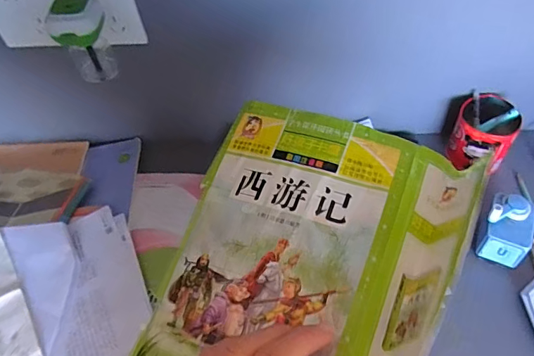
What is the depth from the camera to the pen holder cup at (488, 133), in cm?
67.0
